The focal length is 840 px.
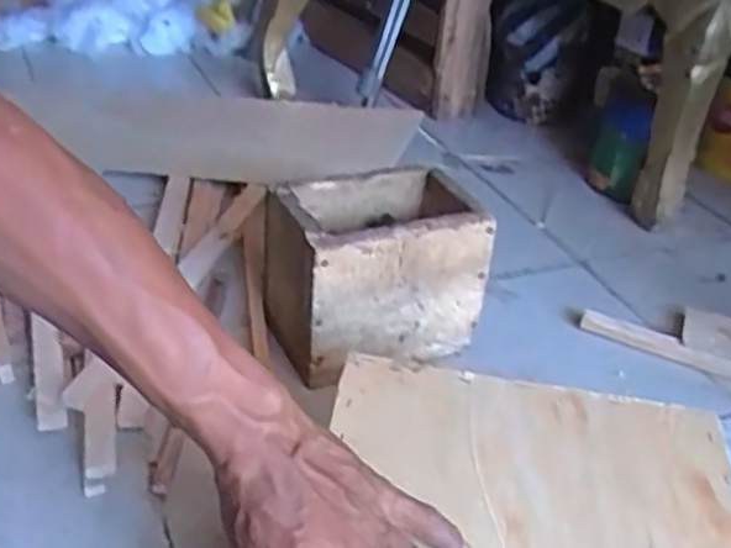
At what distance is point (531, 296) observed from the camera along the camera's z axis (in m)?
1.001

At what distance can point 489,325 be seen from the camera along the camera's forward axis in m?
1.051

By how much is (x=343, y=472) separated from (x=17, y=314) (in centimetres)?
49.1

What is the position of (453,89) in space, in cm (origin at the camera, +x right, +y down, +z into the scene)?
(13.1, -27.3, 124.7)

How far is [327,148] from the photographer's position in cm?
123.4

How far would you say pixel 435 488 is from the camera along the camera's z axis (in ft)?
1.831

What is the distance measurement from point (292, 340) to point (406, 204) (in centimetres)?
18.5

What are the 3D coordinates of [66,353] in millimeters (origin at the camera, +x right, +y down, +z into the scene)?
(-287, 76, 813)

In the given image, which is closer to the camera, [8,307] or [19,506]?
[19,506]

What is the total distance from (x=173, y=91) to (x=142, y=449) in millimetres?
840

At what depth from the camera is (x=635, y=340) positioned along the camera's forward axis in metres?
0.951

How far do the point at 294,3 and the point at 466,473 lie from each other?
0.809 m

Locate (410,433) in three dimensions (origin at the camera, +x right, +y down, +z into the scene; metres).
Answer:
(0.031, 0.110, 0.582)

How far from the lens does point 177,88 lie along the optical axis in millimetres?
1450

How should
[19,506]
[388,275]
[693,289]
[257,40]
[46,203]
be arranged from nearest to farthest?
[46,203] → [19,506] → [388,275] → [693,289] → [257,40]

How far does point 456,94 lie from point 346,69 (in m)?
0.191

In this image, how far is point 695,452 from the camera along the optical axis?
1.898 ft

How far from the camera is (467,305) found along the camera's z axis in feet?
2.779

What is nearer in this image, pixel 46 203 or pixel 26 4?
pixel 46 203

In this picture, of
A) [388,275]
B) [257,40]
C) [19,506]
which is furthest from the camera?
[257,40]

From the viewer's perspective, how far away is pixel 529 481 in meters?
0.559

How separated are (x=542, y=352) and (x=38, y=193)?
0.720 metres

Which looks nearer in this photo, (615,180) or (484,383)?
(484,383)
